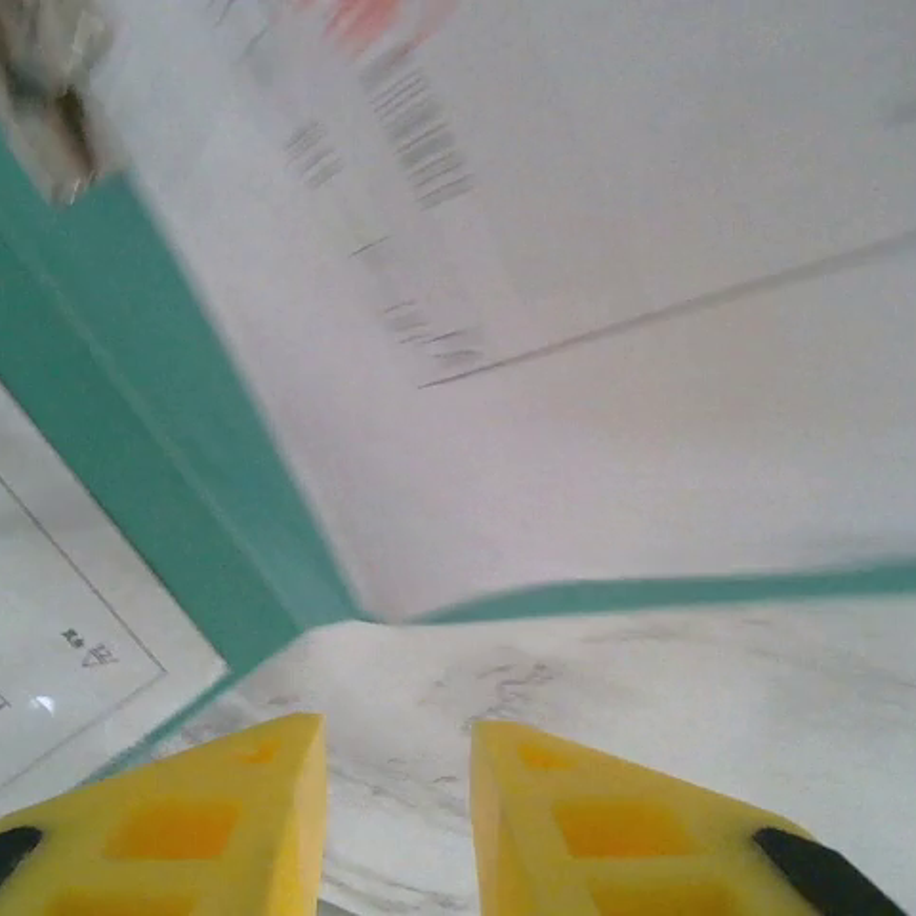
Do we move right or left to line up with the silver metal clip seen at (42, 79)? left
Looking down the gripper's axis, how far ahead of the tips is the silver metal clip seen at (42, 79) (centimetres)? 6.6
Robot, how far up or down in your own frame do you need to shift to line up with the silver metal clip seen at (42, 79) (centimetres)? up by 7.8
